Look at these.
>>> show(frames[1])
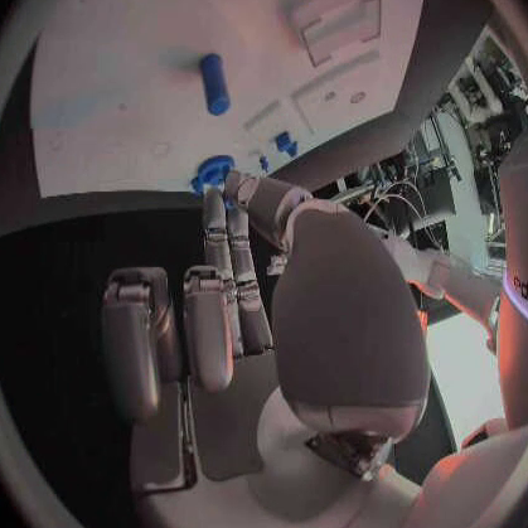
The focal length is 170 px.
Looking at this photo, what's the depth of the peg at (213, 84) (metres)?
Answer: 0.083
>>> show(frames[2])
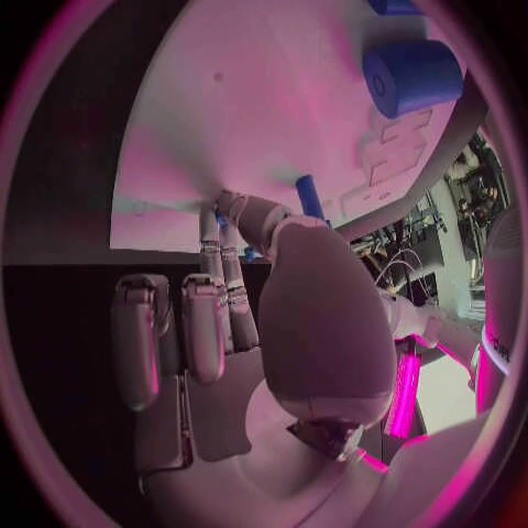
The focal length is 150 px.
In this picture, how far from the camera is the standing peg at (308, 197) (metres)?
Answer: 0.111
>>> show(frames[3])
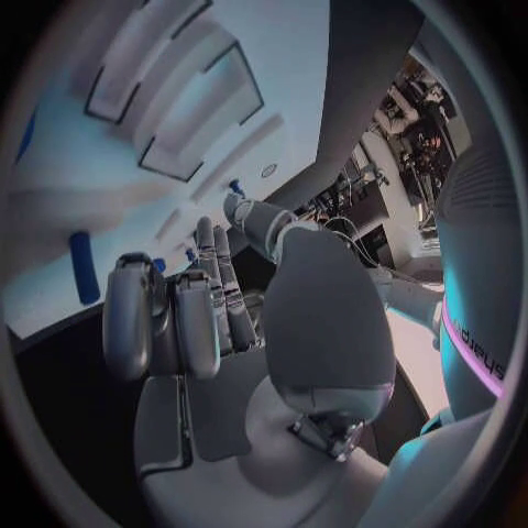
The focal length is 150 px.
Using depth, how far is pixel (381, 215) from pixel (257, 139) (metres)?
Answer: 1.561
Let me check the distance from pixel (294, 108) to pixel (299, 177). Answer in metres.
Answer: 0.195
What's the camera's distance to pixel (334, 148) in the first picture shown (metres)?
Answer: 0.329
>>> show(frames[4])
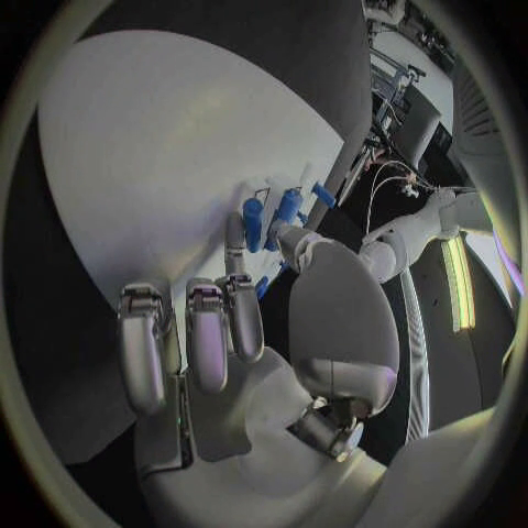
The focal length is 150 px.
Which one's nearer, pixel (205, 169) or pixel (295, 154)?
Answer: pixel (205, 169)
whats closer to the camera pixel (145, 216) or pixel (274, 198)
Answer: pixel (145, 216)
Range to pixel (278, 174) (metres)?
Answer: 0.139
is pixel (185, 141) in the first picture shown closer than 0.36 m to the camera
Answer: yes
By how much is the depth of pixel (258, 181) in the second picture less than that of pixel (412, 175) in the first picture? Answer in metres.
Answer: 0.879
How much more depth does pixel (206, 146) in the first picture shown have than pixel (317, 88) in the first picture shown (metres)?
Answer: 0.049
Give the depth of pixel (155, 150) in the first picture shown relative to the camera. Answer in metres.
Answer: 0.159
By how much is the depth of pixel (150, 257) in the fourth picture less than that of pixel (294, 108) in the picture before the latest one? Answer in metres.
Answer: 0.025
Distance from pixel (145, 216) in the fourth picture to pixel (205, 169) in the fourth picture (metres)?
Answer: 0.041
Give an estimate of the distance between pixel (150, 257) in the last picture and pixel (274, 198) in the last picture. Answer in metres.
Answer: 0.108
